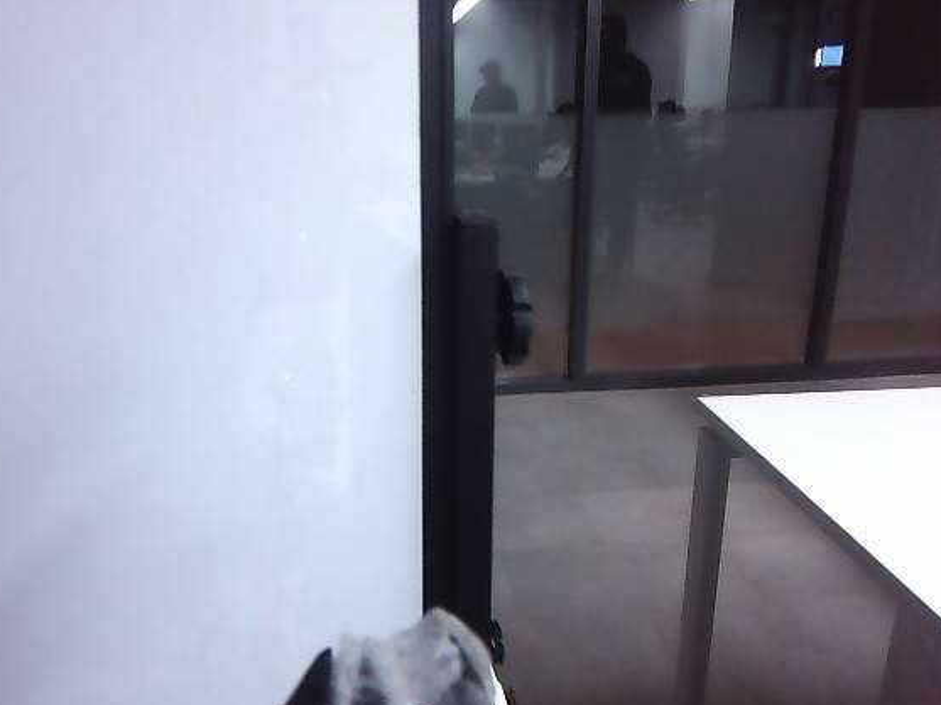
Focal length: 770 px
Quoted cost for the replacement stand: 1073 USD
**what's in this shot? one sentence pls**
A large whiteboard-like panel with a dark frame and post fills the left, with a white table on the right and a glass partition behind showing dark silhouettes.

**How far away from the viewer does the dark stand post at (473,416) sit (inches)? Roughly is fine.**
Looks like 16 inches.

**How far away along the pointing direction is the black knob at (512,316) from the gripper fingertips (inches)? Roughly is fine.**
11 inches along the approach axis.

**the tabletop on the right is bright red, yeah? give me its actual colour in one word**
White

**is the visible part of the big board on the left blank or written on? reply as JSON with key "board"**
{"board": "blank"}

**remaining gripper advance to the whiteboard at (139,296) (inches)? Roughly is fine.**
11 inches in the pointing direction.

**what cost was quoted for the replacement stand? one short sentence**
The quoted cost is 1073 USD.

